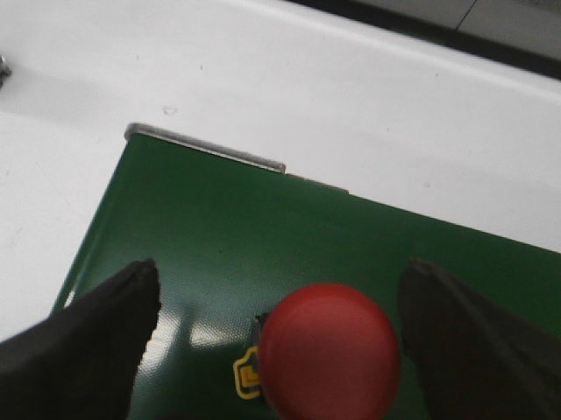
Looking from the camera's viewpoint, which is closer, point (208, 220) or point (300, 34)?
point (208, 220)

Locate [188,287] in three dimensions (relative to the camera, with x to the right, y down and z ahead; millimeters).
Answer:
(-40, 42, 185)

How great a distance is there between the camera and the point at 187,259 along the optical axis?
188 millimetres

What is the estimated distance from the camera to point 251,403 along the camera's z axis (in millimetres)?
171

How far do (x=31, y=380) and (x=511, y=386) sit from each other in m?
0.076

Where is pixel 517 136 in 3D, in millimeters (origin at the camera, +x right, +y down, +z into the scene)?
(169, -39, 310)

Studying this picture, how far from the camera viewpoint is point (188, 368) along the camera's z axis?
173 mm

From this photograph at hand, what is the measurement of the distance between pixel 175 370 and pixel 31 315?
0.115 metres

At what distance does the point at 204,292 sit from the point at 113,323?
95 millimetres

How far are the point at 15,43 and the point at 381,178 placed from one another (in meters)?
0.266

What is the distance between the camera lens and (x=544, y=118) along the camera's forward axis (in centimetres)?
31.8

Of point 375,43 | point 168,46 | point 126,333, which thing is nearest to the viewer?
point 126,333

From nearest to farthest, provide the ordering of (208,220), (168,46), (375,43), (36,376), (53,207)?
1. (36,376)
2. (208,220)
3. (53,207)
4. (168,46)
5. (375,43)

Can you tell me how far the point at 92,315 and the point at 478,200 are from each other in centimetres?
26.5

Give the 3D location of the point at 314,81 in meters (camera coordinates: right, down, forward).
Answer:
(0.024, -0.079, 0.310)

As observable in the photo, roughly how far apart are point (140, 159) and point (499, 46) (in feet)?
0.922

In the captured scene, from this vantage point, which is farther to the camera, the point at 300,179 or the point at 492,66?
the point at 492,66

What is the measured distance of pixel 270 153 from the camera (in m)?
0.286

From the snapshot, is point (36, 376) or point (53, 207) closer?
point (36, 376)

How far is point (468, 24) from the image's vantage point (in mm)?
318

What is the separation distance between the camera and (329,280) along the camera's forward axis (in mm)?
191

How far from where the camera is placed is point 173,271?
0.186 m

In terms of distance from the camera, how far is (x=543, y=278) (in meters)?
0.201
